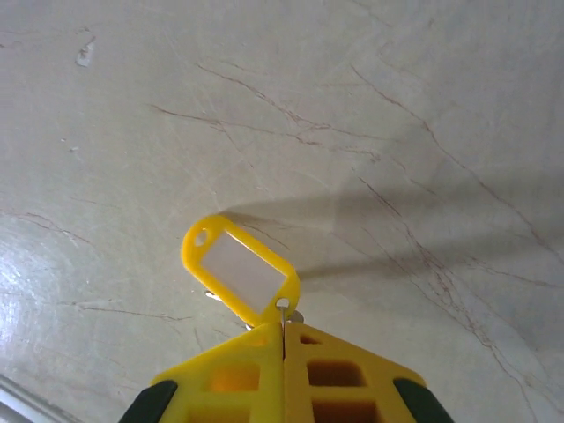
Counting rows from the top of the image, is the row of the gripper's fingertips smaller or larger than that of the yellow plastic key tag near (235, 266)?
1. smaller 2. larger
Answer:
2
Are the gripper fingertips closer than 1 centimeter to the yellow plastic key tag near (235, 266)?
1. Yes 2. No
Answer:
2
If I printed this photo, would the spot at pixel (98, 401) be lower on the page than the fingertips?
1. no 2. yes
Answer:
2
